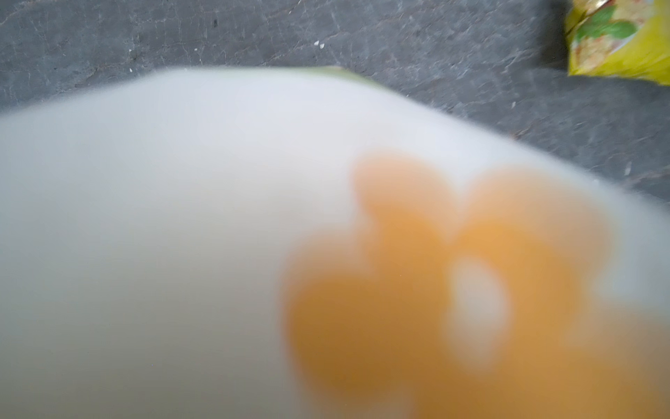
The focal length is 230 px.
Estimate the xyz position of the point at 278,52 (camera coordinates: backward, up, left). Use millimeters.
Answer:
(-280, 176, 50)

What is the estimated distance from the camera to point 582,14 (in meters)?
0.221

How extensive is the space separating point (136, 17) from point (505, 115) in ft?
1.500

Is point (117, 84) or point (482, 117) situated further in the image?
point (117, 84)

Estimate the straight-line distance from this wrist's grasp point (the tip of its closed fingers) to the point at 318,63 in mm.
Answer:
278

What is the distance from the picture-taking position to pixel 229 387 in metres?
0.095

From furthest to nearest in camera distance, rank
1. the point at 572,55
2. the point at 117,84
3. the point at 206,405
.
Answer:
the point at 117,84, the point at 572,55, the point at 206,405

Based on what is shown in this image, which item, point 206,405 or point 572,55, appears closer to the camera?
point 206,405

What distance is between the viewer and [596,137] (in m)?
0.247

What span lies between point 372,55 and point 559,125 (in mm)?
213

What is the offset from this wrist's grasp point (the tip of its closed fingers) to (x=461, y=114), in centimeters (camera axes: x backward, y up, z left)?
(-16.4, 15.0, -15.7)

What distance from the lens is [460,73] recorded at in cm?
26.1

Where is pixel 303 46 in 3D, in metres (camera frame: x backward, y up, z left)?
(-0.278, 0.182, 0.020)

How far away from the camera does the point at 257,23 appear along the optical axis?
284 mm

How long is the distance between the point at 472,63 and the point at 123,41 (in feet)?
1.388

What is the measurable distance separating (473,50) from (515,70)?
4.9 centimetres

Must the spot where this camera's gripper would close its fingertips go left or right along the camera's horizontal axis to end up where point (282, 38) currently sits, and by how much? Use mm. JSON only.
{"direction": "left", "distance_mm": 45}

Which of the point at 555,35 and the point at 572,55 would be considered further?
the point at 555,35

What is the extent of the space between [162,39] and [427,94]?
1.077ft

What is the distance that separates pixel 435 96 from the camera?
0.262 meters

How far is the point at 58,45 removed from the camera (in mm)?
305

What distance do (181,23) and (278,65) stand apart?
0.137 m

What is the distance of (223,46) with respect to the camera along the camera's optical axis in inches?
11.26

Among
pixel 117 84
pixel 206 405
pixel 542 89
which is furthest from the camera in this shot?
pixel 117 84

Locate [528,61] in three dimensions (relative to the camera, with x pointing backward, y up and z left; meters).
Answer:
(-0.256, 0.152, -0.228)

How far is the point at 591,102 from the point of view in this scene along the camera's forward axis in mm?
249

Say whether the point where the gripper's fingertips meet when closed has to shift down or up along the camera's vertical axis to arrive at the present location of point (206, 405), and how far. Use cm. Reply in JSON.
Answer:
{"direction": "down", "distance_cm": 2.3}
